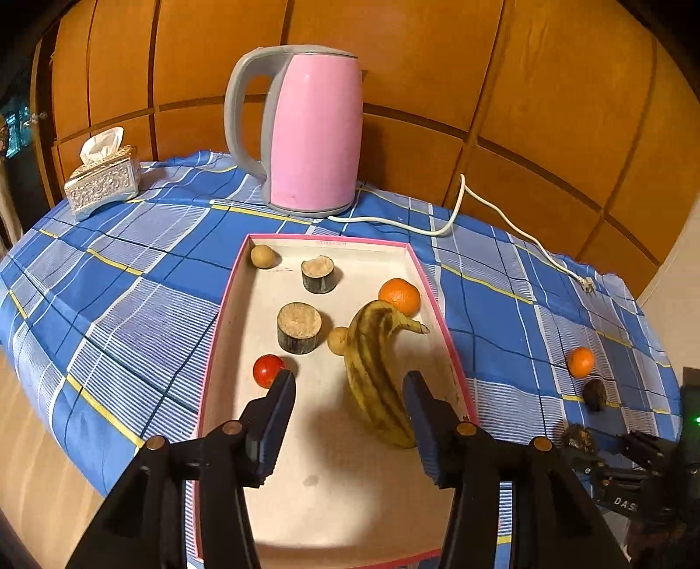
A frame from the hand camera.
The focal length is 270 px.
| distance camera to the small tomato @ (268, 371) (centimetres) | 18.0 |
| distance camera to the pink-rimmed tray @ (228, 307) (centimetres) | 21.4 |
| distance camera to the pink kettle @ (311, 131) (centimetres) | 27.9 |
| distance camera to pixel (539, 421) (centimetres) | 20.5 |
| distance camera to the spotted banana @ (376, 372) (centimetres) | 17.4 |
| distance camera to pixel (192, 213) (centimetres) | 34.8 |
